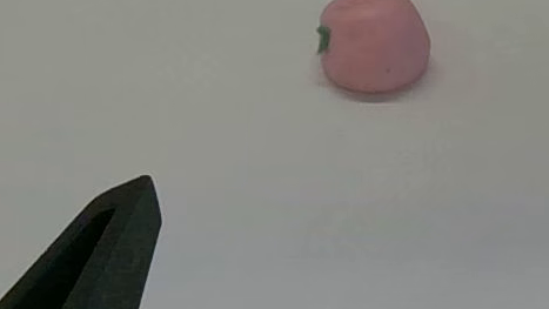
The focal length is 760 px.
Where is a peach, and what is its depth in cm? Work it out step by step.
Pixel: (375, 40)
Edges: (319, 50), (428, 35)
Apparent span = √((428 - 319)² + (50 - 35)²) = 110 px
Actual span ≈ 6.0 cm
Depth = focal length × actual span / apparent span = 760 × 6.0 / 110 = 41.5 cm
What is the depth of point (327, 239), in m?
0.34
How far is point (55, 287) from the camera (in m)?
0.10
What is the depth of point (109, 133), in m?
0.40
